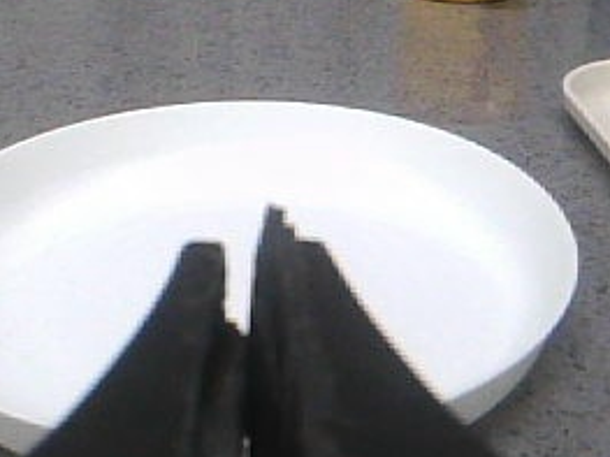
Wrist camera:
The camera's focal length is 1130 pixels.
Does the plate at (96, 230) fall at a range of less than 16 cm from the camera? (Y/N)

N

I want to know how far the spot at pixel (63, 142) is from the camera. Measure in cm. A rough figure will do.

38 cm

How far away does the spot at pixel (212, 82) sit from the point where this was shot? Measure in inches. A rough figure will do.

19 in

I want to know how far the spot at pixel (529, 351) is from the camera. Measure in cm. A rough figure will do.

26 cm

